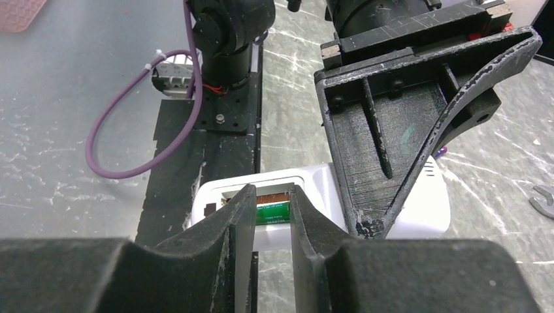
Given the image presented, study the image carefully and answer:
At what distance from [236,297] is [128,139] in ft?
1.023

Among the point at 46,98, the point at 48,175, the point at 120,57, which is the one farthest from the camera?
the point at 120,57

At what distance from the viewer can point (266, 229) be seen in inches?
6.04

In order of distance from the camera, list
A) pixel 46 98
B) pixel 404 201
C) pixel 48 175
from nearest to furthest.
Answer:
pixel 404 201 → pixel 48 175 → pixel 46 98

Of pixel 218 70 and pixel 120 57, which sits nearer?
pixel 218 70

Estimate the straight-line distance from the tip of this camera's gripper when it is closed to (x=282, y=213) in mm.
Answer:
14

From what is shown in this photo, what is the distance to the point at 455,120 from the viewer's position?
164mm

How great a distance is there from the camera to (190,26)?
1.028ft

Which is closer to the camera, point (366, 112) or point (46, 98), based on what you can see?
point (366, 112)

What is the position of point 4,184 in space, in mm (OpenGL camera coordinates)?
(-294, -31, -297)

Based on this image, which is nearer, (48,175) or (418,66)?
(418,66)

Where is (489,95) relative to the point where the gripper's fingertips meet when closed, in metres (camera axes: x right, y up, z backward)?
(0.126, 0.053, -0.013)

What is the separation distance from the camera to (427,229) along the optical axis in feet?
0.441

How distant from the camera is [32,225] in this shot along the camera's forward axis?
0.922 ft

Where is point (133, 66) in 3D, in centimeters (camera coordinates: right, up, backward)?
(-21.1, 12.7, -40.0)

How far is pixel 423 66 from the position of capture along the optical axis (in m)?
0.134

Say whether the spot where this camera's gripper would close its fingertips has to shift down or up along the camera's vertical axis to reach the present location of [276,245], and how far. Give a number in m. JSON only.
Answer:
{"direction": "down", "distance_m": 0.031}

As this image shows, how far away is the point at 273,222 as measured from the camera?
0.155 m

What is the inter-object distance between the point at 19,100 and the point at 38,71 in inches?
2.03

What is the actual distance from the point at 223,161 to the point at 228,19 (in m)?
0.158

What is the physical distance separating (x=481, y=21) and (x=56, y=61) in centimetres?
48.5

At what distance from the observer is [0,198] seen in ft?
0.950

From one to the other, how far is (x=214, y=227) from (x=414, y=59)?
117mm

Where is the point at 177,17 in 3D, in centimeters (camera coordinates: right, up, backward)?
(-17.3, 22.7, -46.5)

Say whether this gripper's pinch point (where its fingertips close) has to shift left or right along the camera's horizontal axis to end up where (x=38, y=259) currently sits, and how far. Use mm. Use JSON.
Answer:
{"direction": "left", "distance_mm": 22}

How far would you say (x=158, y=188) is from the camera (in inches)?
12.42

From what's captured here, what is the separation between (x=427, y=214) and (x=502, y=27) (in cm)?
9.7
